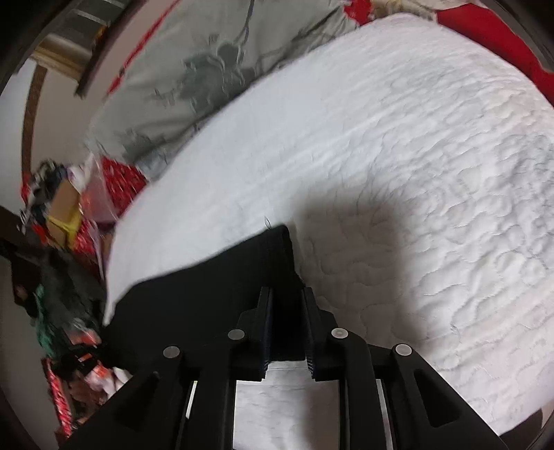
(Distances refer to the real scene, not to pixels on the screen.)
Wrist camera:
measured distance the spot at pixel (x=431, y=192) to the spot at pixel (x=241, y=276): 16.4 centimetres
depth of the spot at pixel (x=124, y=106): 29.1 centimetres
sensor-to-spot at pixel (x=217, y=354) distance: 6.5 centimetres
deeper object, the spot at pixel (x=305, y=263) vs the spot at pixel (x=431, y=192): The spot at pixel (x=305, y=263)
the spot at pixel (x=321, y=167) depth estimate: 17.7 centimetres
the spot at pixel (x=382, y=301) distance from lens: 12.0 centimetres
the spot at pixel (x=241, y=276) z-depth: 18.3 centimetres
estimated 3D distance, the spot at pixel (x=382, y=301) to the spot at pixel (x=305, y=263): 6.4 centimetres
